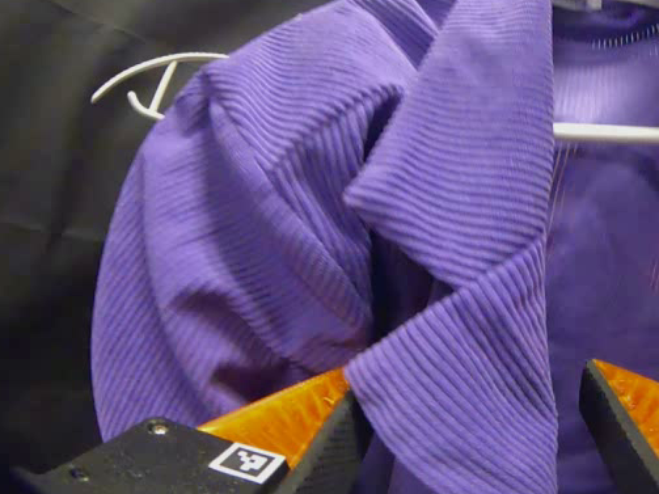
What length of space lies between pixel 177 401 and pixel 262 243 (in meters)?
0.087

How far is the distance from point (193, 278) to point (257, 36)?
818mm

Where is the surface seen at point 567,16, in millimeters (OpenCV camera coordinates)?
(105, -123, 144)

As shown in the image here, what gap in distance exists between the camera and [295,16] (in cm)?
85.1

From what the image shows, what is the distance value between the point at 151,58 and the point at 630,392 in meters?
0.789

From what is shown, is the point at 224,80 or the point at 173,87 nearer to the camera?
the point at 224,80

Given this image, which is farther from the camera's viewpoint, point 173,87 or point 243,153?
point 173,87

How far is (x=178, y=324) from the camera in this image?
0.156 metres

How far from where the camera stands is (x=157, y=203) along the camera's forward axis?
0.537 feet

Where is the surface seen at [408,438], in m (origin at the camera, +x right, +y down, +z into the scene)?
(0.016, 0.063, 0.109)

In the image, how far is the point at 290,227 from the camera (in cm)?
14.2

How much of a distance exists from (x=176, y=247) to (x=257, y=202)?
42 mm

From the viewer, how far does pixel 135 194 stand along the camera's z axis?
6.72 inches

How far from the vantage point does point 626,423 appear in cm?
8.5

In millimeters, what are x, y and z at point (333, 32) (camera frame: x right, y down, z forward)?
(-5, -102, 159)

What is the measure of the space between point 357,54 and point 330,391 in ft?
0.466

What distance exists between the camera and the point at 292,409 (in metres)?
0.122

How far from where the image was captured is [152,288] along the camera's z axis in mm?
156

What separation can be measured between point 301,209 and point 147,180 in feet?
0.252

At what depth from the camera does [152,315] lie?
155 mm
